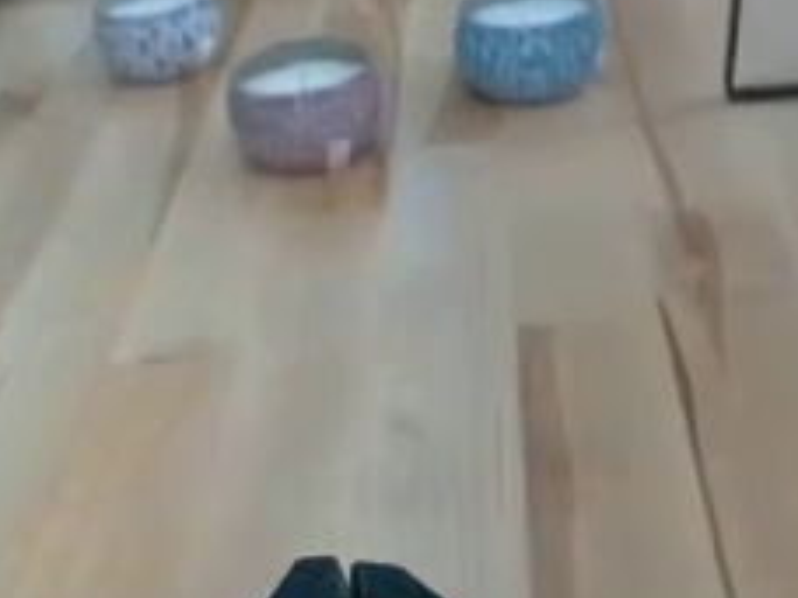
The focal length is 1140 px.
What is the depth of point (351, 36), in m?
0.571
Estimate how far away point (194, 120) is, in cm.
51.9
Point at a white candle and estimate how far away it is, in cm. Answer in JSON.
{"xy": [316, 71], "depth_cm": 46.4}
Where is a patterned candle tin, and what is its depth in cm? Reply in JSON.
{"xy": [533, 19], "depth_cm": 45.7}
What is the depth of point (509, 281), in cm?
37.8
